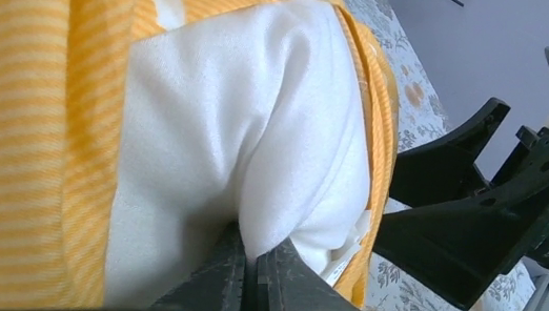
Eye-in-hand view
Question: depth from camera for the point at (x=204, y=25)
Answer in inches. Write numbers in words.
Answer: Five inches.

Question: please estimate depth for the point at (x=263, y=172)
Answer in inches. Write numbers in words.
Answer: Five inches.

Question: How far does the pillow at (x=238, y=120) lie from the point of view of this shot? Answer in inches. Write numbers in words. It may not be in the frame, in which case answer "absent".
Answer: Five inches.

